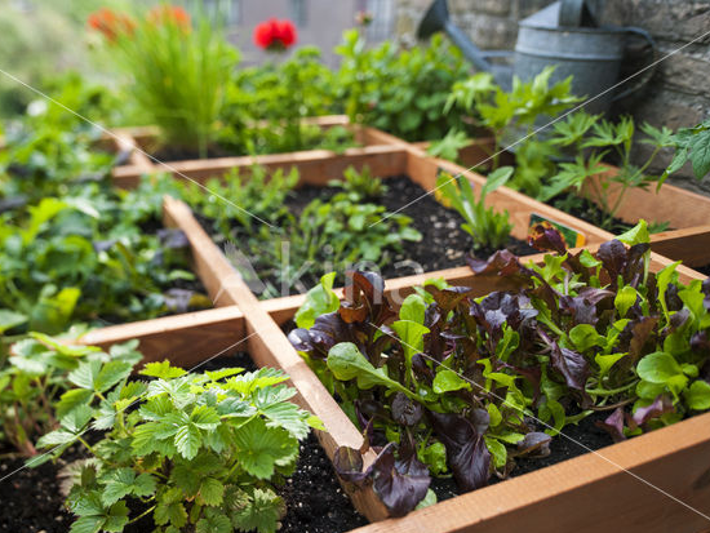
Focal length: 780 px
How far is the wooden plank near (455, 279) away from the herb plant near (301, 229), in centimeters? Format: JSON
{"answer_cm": 27.4}
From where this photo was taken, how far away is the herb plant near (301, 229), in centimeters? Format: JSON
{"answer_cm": 94.6}
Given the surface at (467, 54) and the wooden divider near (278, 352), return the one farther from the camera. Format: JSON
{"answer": "surface at (467, 54)"}
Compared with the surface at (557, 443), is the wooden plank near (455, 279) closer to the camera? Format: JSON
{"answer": false}
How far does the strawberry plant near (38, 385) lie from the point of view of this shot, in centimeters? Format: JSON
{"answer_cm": 70.6}
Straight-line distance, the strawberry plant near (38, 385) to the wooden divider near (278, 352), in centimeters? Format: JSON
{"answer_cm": 22.8}
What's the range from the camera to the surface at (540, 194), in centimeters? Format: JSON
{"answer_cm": 79.3}
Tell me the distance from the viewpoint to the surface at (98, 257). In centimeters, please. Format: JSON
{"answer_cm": 91.2}
